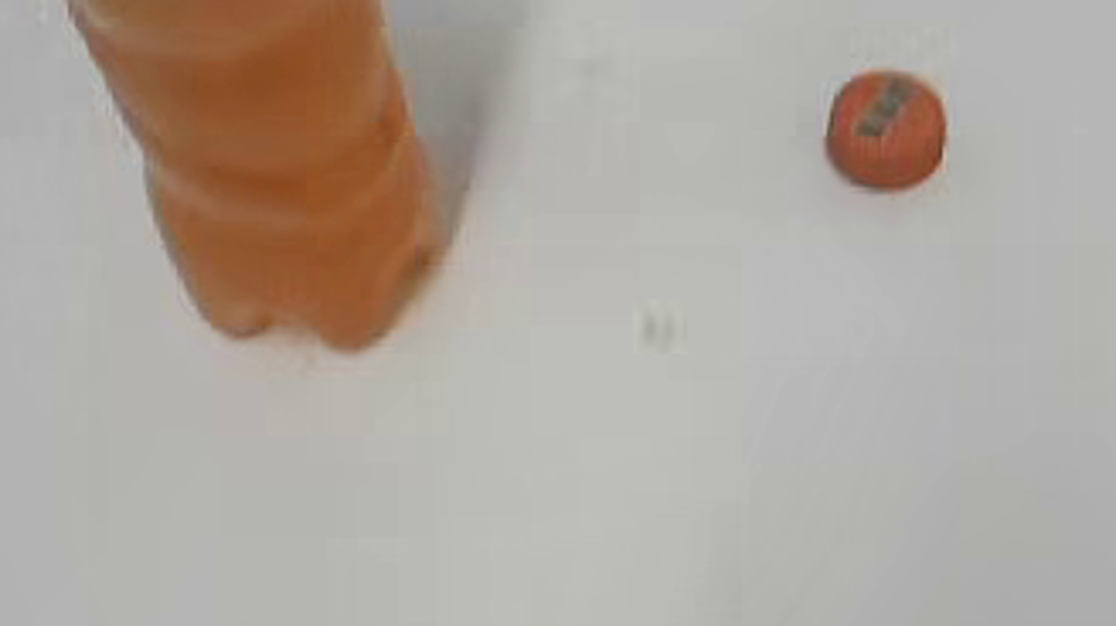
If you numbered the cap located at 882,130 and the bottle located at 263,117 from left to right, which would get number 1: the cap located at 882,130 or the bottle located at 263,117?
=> the bottle
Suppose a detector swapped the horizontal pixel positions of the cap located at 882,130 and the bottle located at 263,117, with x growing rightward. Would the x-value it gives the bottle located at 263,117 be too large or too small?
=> too large
